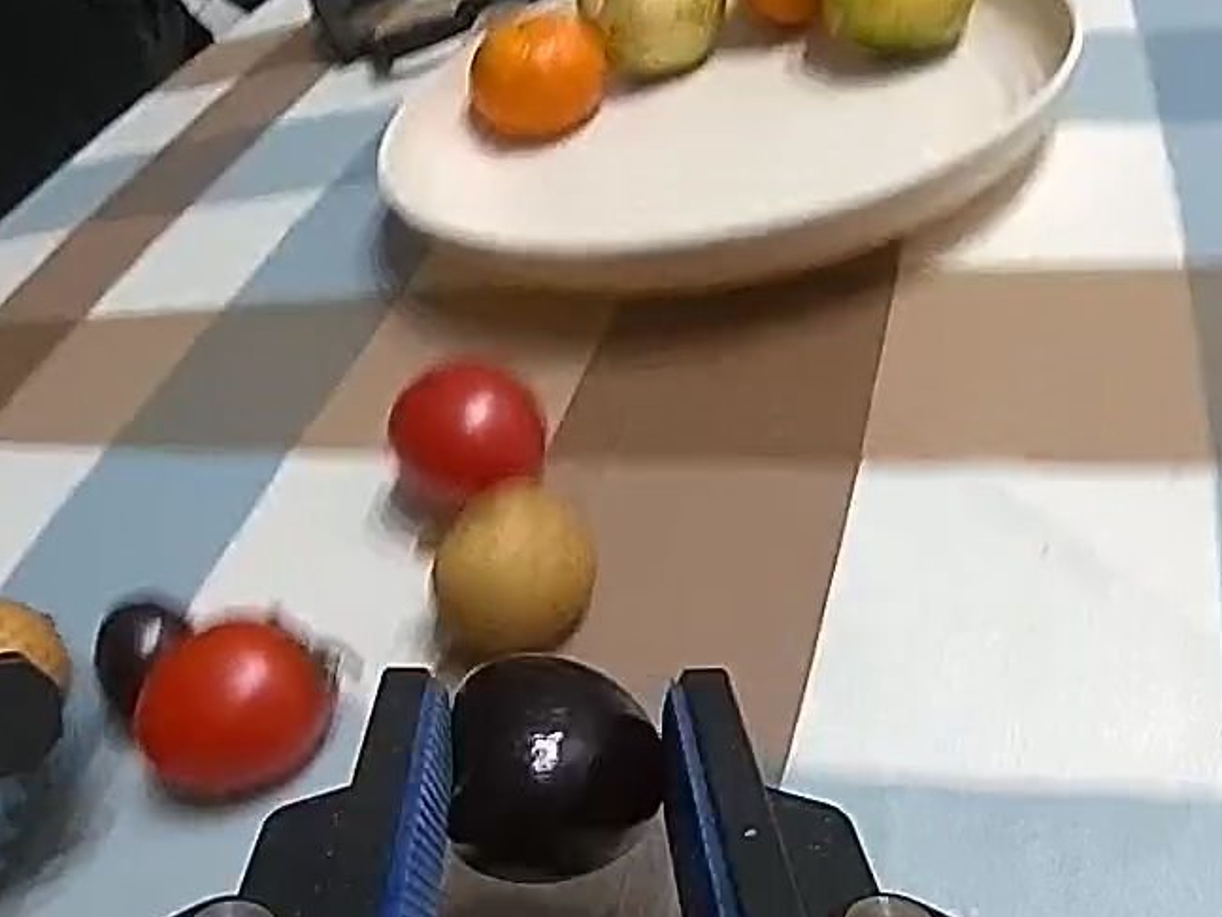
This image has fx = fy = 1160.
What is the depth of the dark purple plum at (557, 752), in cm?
12.4
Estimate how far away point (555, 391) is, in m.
0.26
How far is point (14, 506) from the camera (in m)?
0.29
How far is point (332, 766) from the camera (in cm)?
19.4
